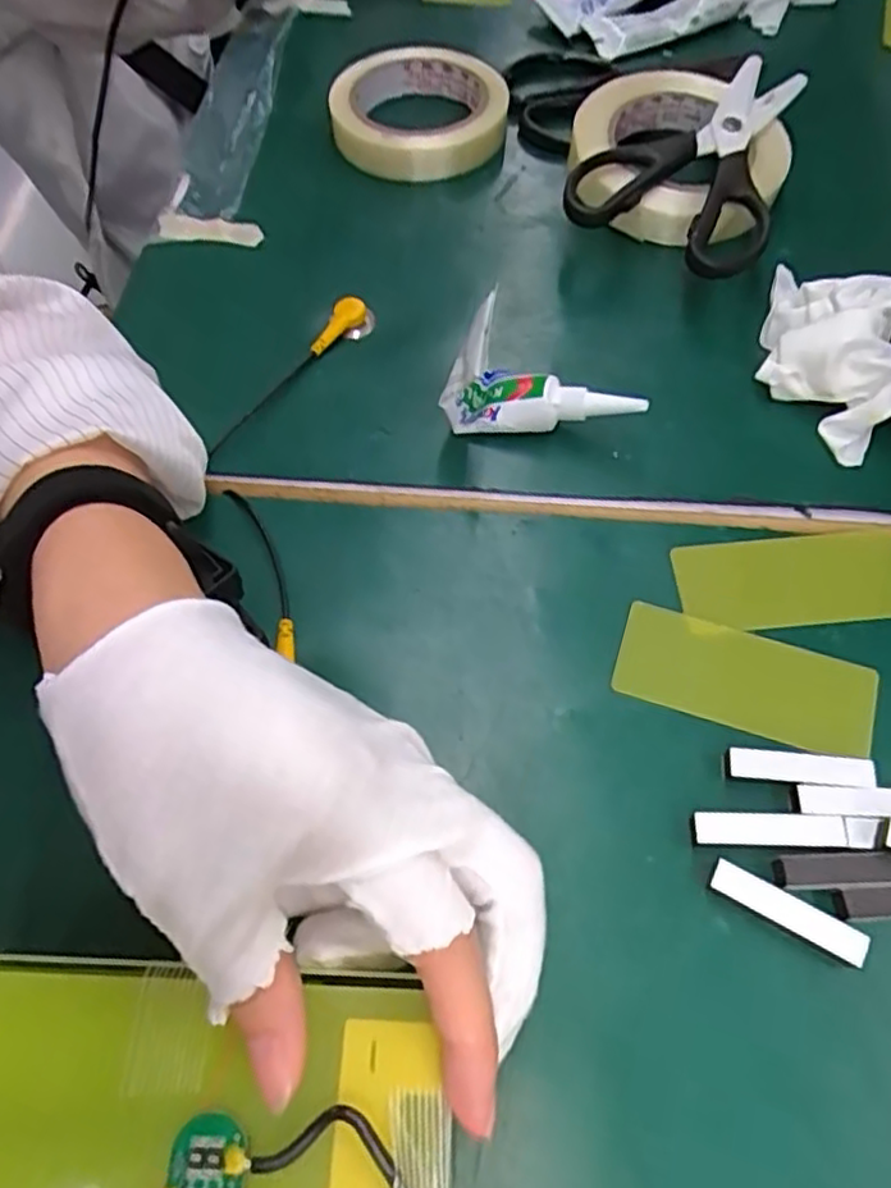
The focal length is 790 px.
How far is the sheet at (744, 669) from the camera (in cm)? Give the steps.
Endpoints: (619, 646), (873, 721)
Actual size ≈ 10.5 cm
Size in the image = √((873 - 619)² + (721 - 646)²) = 265 px
Distance from the camera = focal length · actual size / size in the image = 790 · 10.5 / 265 = 31.3 cm
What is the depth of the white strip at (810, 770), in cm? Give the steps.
Endpoints: (726, 762), (876, 775)
Actual size ≈ 5.4 cm
Size in the image = √((876 - 726)² + (775 - 762)²) = 151 px
Distance from the camera = focal length · actual size / size in the image = 790 · 5.4 / 151 = 28.3 cm
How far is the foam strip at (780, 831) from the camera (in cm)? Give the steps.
Endpoints: (694, 828), (845, 833)
Actual size ≈ 5.3 cm
Size in the image = √((845 - 694)² + (833 - 828)²) = 151 px
Distance from the camera = focal length · actual size / size in the image = 790 · 5.3 / 151 = 27.7 cm
